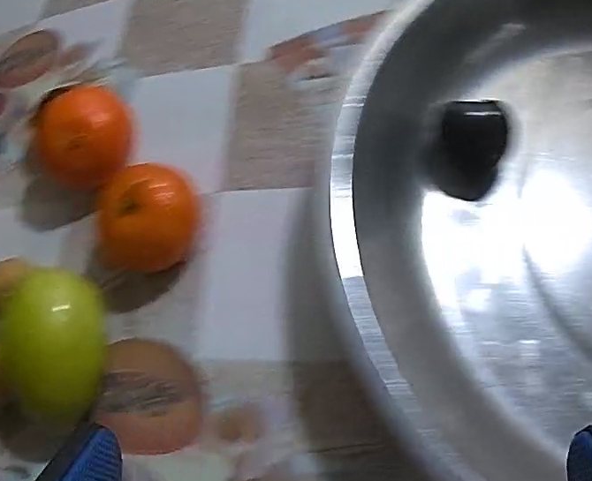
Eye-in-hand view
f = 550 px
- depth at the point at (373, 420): 15cm
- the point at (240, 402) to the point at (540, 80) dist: 16cm
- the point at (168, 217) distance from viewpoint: 17cm
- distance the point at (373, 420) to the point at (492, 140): 10cm
